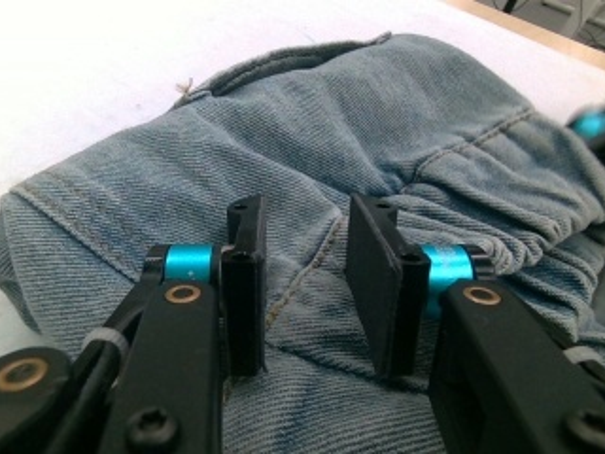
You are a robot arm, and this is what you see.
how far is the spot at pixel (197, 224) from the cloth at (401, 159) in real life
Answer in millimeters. 86 mm.
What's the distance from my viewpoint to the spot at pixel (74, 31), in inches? 9.6 in.
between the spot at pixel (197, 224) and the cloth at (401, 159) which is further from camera The cloth at (401, 159).
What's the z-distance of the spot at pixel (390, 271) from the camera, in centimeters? 8.3 cm.
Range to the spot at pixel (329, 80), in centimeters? 16.2 cm.
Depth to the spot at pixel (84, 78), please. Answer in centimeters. 21.2 cm.
